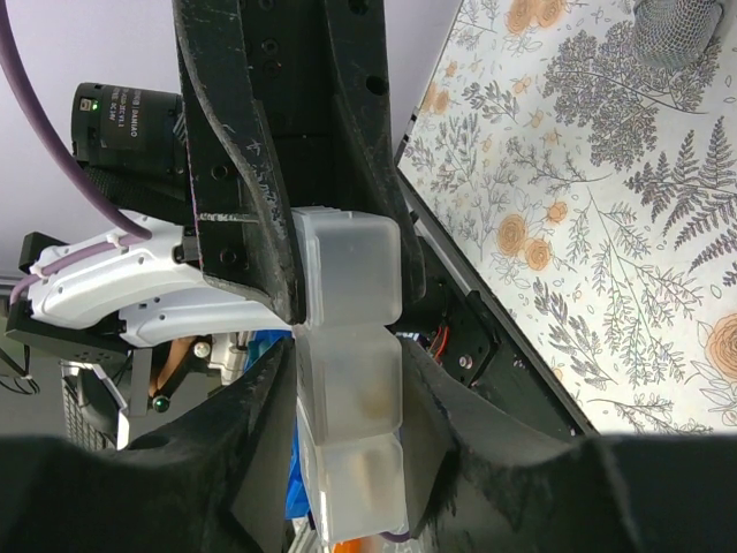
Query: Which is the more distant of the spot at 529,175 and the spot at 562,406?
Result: The spot at 529,175.
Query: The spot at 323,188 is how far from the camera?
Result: 0.189 m.
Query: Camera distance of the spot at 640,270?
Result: 0.349 m.
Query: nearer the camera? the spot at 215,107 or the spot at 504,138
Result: The spot at 215,107.
